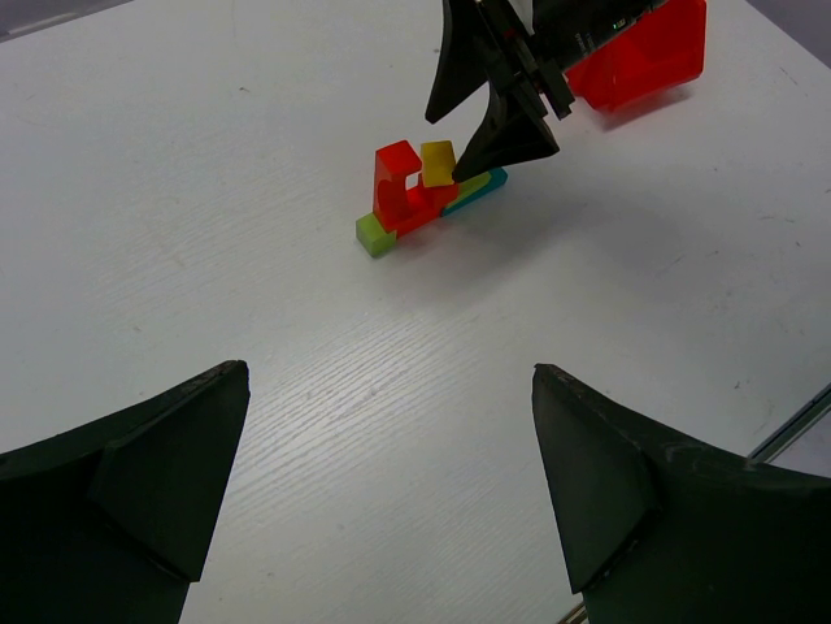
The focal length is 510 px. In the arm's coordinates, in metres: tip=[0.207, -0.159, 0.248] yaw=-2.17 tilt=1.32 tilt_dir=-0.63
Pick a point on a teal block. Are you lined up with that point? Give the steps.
Teal block: pixel (477, 195)
Where the gripper would land if lowered vertically: (362, 478)
Gap right in the image: about 0.093 m
Gap up in the image: about 0.247 m
Image right, in the arm's axes = (cos(yaw), sin(yaw)) = (cos(-2.17), sin(-2.17)) = (-0.564, -0.826)
Image up, in the arm's axes = (-sin(yaw), cos(yaw)) = (0.826, -0.564)
Move = gap right * image right + gap up * image up = 0.093 * (-0.564, -0.826) + 0.247 * (0.826, -0.564) = (0.152, -0.216) m
Goal = tip + move = (0.207, -0.159) + (0.152, -0.216) = (0.359, -0.375) m
Distance to move = sqrt(0.152^2 + (-0.216)^2) = 0.264 m
Lined up (within 0.02 m)? 0.264 >= 0.02, so no
